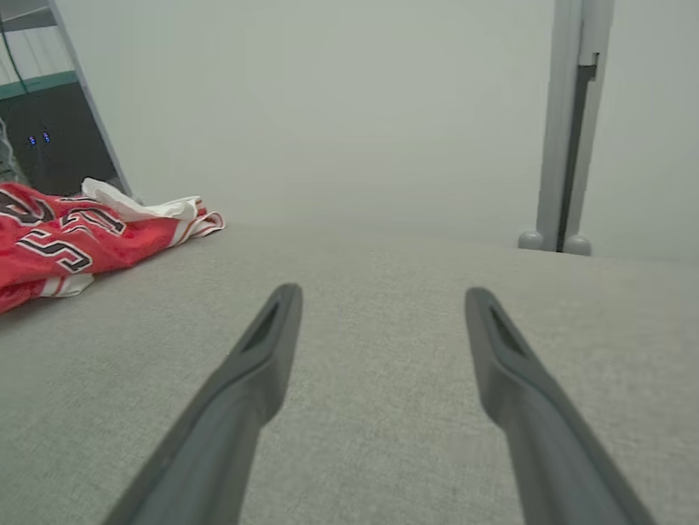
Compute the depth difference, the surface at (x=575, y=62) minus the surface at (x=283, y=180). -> -33.0 centimetres
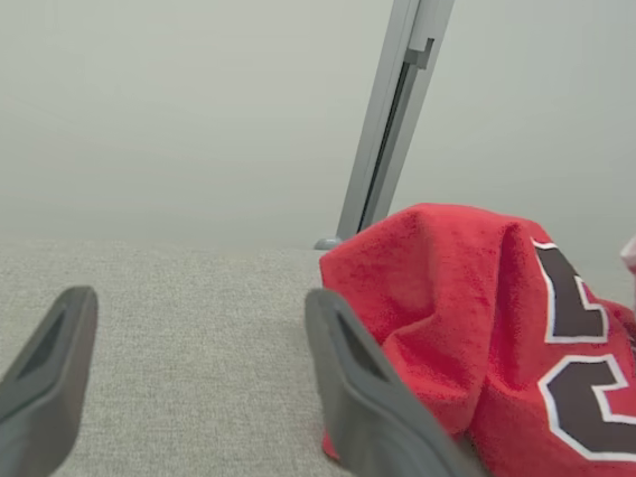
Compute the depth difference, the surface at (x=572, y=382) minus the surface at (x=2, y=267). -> -11.0 centimetres
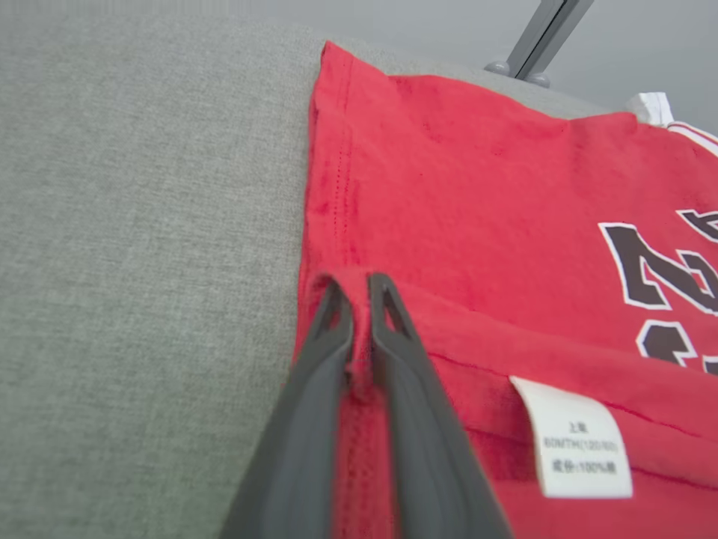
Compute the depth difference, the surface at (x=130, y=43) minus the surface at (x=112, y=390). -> 8.3 centimetres
